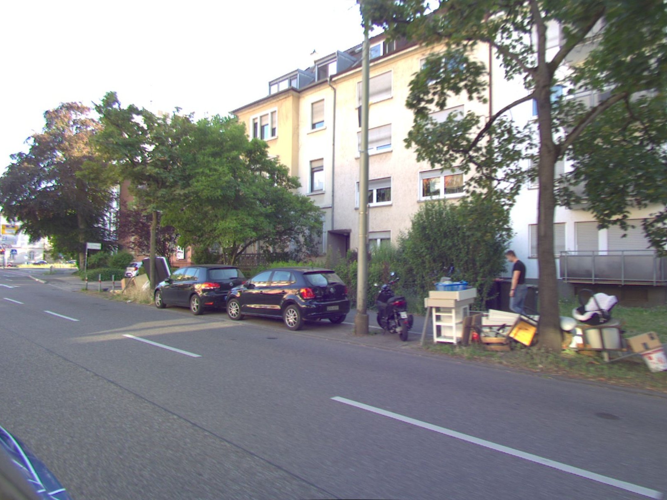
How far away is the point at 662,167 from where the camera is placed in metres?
6.85

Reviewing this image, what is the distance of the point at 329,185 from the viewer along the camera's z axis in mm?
24468

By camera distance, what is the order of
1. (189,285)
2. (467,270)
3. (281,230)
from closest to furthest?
(467,270) → (189,285) → (281,230)

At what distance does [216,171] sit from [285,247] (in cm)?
1024

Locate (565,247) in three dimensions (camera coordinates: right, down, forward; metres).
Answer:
(8.99, -0.10, 15.69)

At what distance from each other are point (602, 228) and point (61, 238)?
5490cm

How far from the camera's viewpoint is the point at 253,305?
10897 mm

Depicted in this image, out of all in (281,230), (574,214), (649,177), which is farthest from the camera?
(281,230)

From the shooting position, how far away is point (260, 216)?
17650mm

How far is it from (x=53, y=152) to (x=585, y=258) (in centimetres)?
4546

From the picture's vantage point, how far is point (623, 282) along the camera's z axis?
13.2 metres

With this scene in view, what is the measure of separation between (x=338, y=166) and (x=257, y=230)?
801 cm

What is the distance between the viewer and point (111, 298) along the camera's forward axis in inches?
757

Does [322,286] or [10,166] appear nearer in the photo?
[322,286]

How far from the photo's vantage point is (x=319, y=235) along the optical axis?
2139 cm

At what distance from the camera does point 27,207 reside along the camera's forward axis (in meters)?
39.5

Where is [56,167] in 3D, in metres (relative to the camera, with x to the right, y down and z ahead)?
(-25.41, -7.35, 39.49)

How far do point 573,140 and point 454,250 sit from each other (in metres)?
4.89

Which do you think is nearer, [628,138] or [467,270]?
[628,138]

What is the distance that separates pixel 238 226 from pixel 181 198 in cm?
230

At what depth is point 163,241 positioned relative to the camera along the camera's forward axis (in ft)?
81.9

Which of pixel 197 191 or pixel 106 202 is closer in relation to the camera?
pixel 197 191

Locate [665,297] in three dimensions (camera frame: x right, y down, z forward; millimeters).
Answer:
(11113, 1548, 13422)
